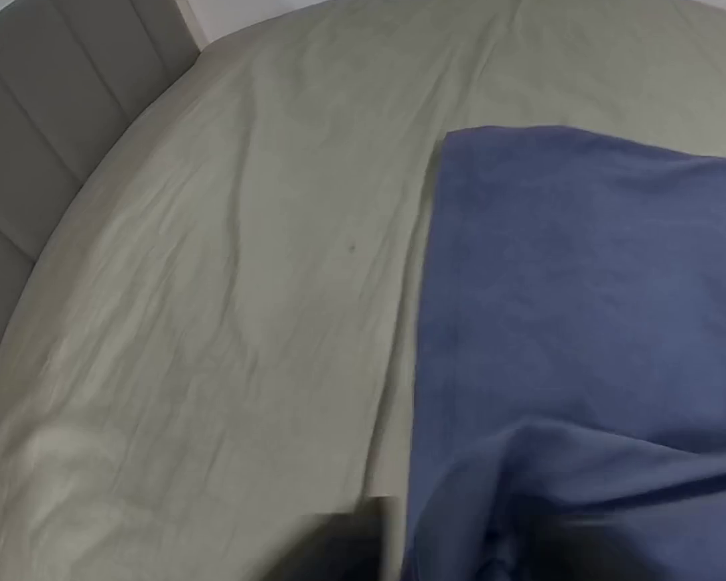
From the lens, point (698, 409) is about 0.112m away.
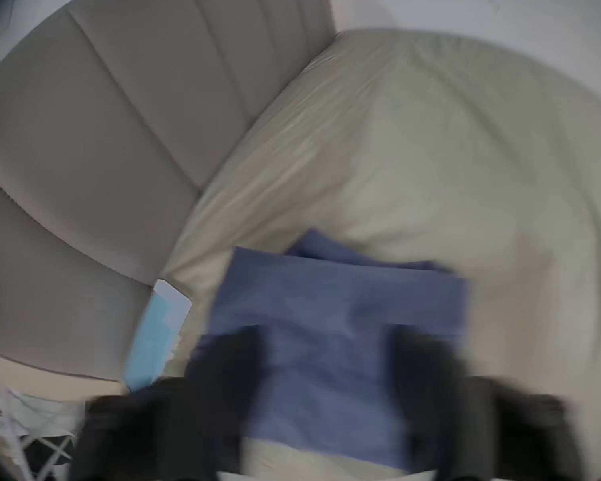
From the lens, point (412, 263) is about 0.202m away.
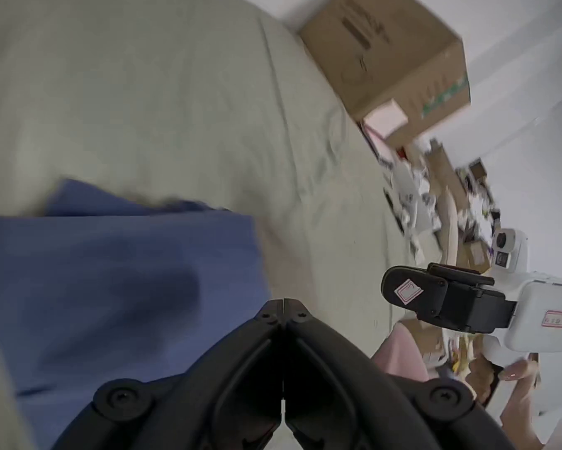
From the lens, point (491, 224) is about 1.784m away.
